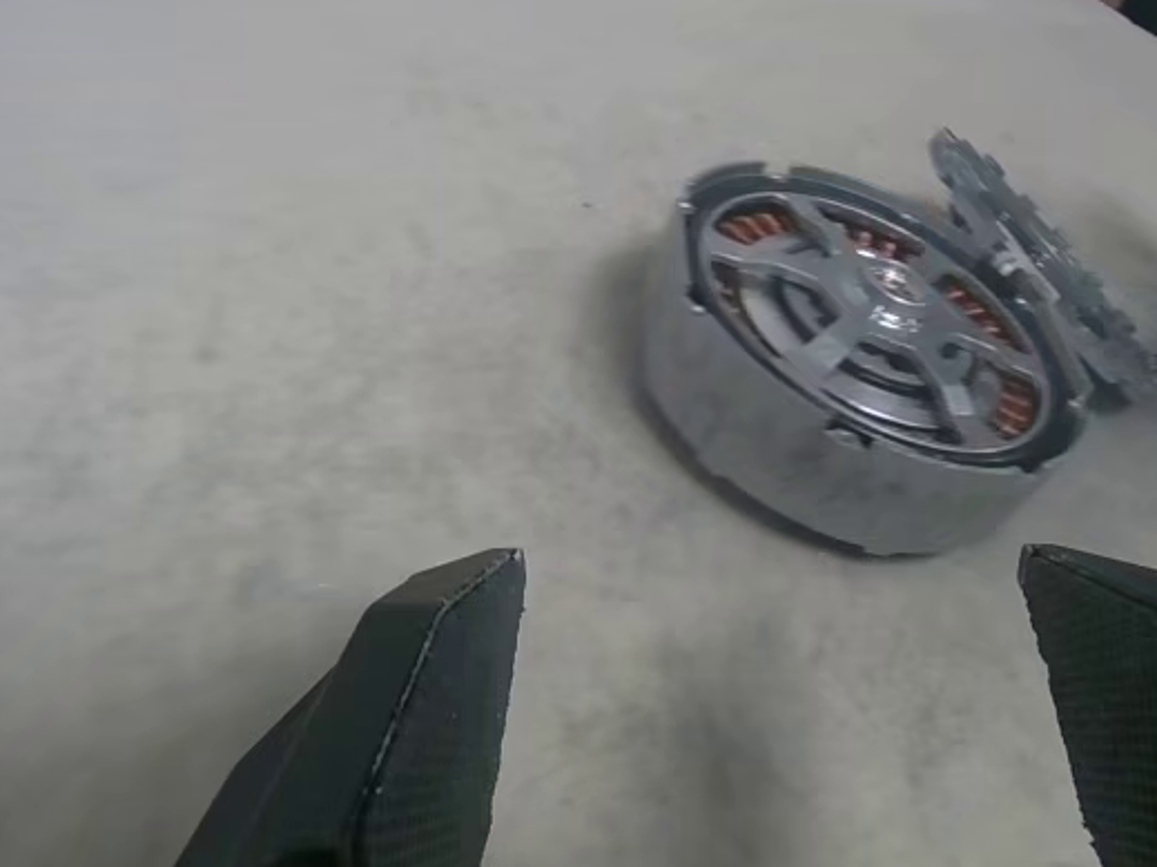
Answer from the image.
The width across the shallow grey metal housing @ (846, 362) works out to 8 cm.
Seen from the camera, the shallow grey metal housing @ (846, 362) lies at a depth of 16 cm.
